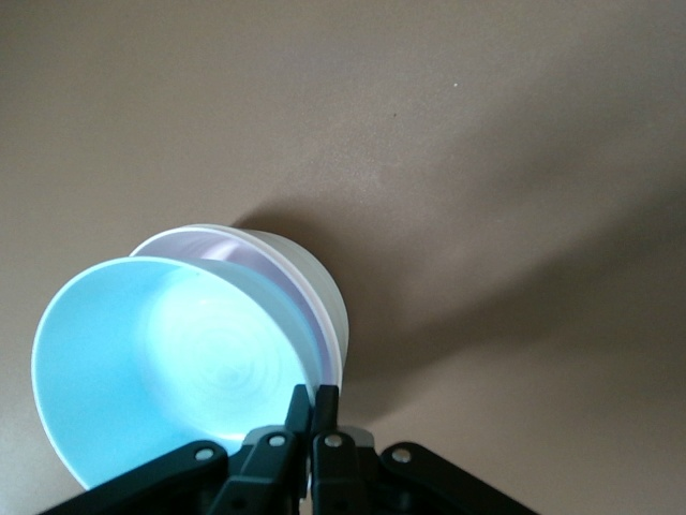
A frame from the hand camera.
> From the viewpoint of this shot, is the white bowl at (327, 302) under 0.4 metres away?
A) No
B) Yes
B) Yes
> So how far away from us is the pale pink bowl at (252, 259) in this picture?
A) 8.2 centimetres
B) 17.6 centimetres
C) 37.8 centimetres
B) 17.6 centimetres
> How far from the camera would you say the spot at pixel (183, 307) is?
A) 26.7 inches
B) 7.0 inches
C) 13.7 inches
B) 7.0 inches
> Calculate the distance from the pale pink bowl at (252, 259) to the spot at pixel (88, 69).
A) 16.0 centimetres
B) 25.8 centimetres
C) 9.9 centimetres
A) 16.0 centimetres
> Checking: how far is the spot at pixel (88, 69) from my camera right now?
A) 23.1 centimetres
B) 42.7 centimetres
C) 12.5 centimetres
A) 23.1 centimetres
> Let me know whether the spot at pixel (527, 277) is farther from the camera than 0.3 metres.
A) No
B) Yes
A) No
